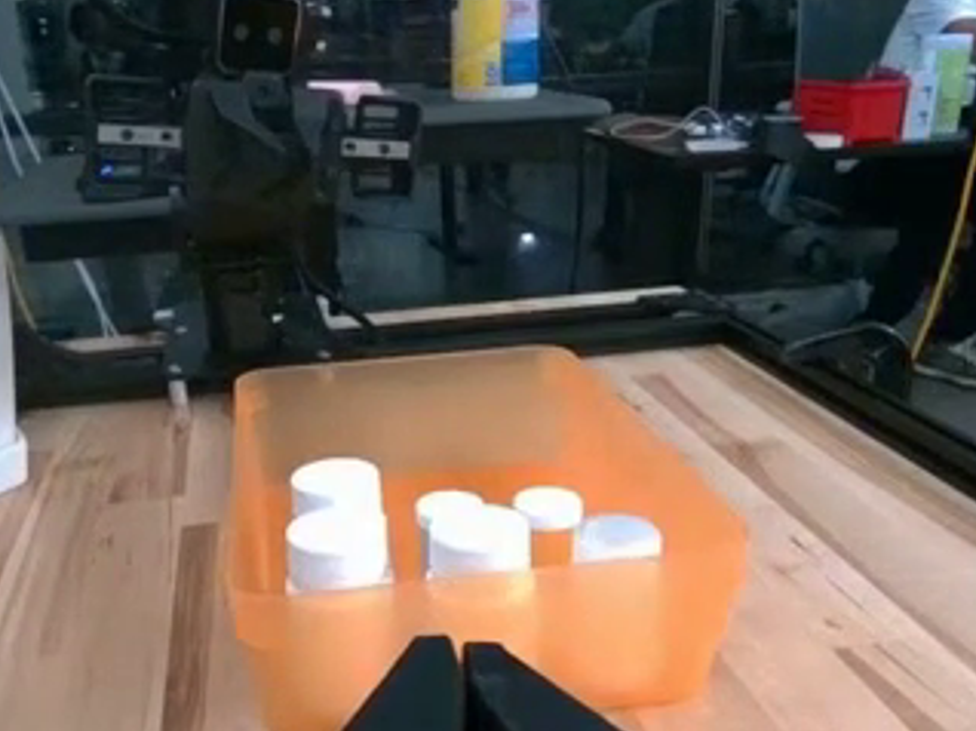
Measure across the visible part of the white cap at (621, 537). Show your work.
Actual size ≈ 3.0 cm
Opposite edges: (578, 537), (661, 537)
Size in pixels = 661 − 578 = 83 px
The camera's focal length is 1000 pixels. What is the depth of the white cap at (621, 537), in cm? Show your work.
Distance = focal length × actual size ÷ size in pixels = 1000 × 3.0 ÷ 83 = 36.1 cm
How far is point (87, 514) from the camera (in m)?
0.559
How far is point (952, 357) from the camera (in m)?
3.012
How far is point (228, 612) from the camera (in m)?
0.454
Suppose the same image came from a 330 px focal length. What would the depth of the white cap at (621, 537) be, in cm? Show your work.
Distance = focal length × actual size ÷ size in pixels = 330 × 3.0 ÷ 83 = 11.9 cm
